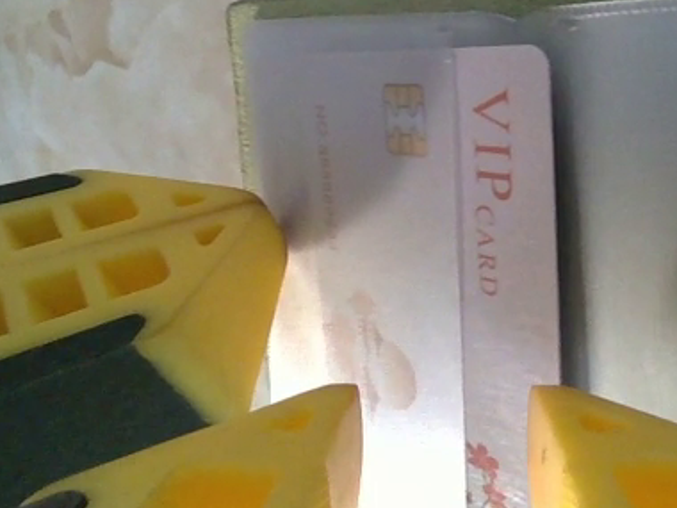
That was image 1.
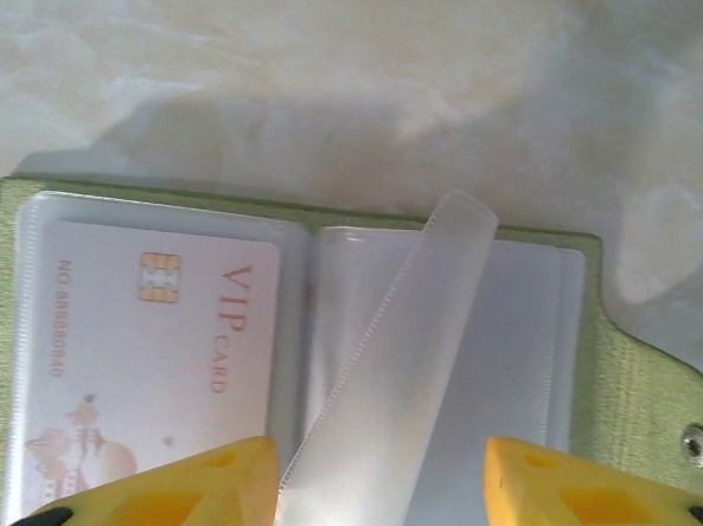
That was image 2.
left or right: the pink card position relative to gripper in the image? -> Left.
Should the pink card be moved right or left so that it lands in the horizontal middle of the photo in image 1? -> Left.
